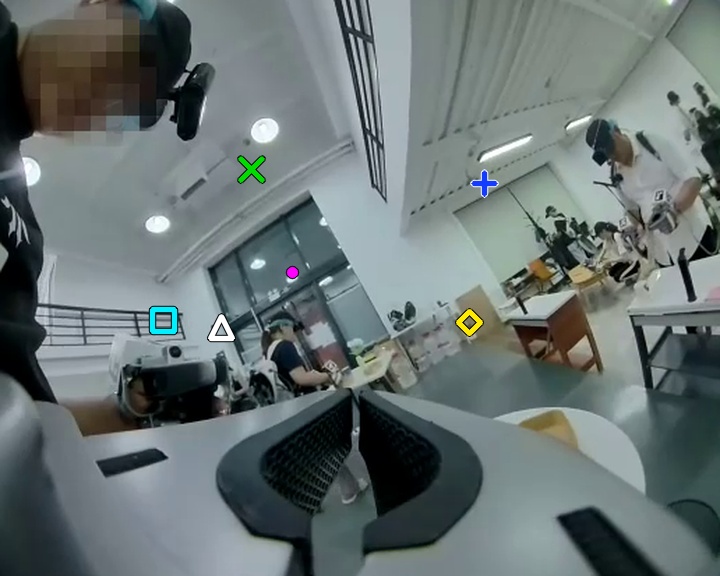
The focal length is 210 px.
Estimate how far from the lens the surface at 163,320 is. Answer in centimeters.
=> 410
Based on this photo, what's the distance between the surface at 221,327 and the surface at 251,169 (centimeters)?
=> 383
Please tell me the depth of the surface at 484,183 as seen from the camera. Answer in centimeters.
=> 426
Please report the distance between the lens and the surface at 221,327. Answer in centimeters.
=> 457
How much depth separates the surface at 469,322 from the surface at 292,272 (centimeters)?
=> 102
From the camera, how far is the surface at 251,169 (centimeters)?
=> 426
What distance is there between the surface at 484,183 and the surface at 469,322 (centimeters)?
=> 323
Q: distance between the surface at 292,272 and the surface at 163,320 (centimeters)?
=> 353
